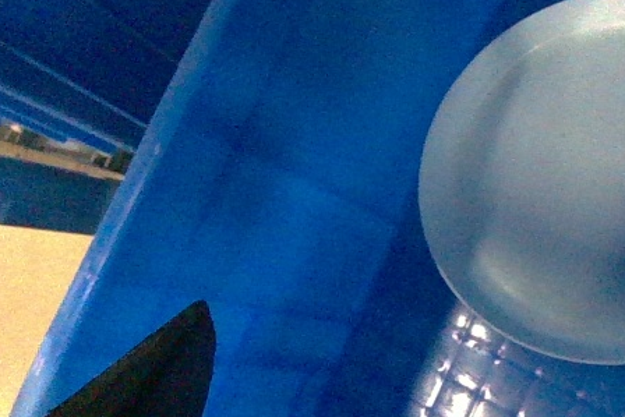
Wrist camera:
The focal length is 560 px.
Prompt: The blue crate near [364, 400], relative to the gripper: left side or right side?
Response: Confirmed: left.

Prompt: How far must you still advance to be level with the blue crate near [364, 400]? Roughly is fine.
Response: Around 5 in to go.

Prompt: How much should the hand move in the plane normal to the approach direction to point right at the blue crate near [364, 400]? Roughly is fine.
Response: Shift 1 in to the left and 7 in down.

